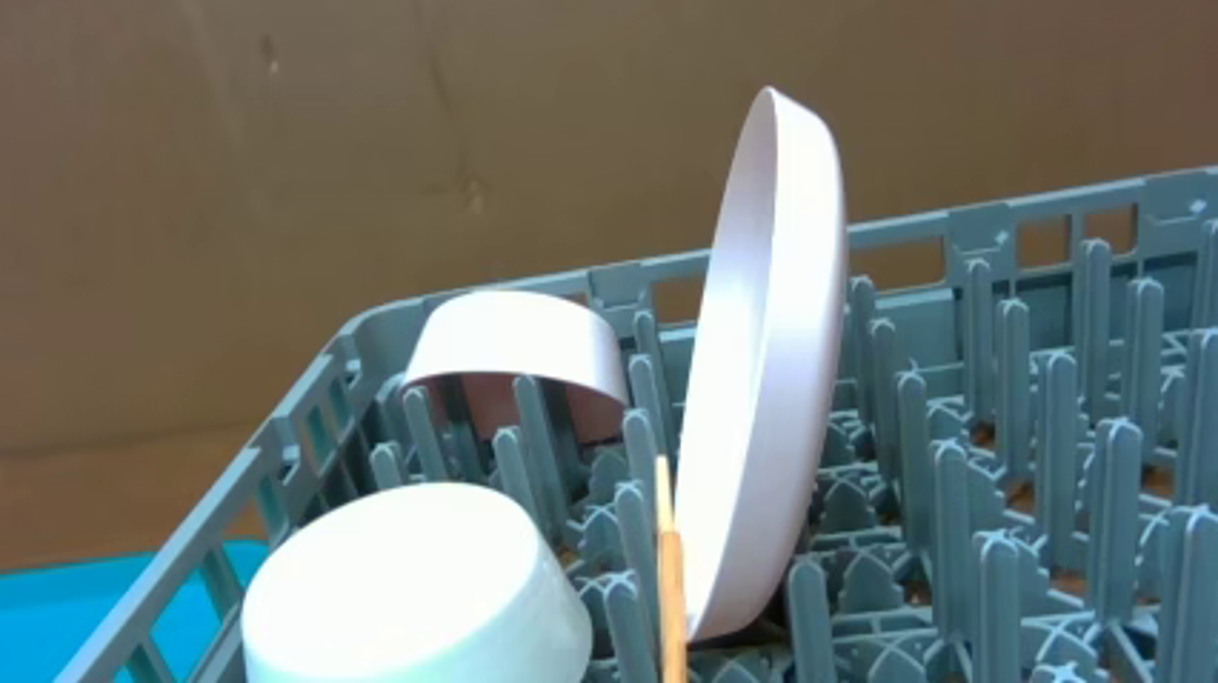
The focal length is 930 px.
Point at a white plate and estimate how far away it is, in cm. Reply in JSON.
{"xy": [770, 318], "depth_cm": 22.6}
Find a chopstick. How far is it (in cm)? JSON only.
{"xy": [676, 655], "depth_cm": 27.8}
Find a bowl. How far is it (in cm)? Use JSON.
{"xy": [413, 618], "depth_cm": 27.5}
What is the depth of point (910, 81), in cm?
54.0
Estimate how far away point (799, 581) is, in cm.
25.9
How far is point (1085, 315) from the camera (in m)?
0.457
